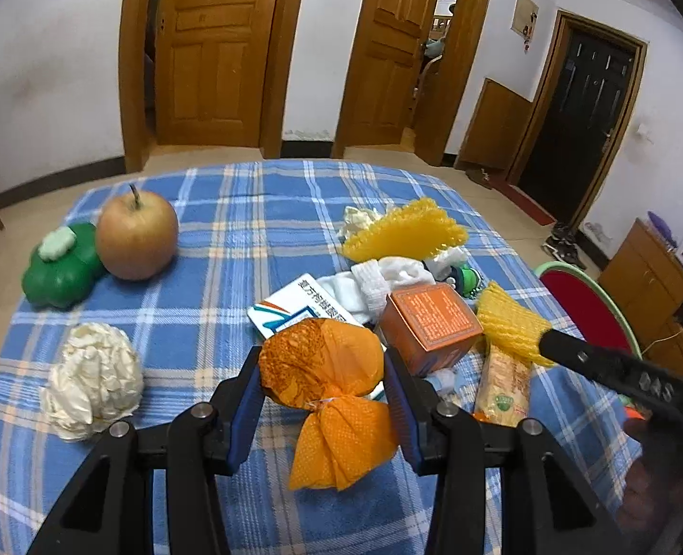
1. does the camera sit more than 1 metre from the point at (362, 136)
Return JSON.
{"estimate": true}
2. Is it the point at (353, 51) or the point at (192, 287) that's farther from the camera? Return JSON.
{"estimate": "point at (353, 51)"}
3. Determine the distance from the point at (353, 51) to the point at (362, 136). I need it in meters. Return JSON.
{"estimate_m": 0.82}
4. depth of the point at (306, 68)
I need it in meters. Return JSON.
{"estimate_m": 1.37}
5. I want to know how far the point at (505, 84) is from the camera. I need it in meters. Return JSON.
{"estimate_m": 1.82}
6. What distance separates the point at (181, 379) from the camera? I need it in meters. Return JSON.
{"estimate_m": 0.15}
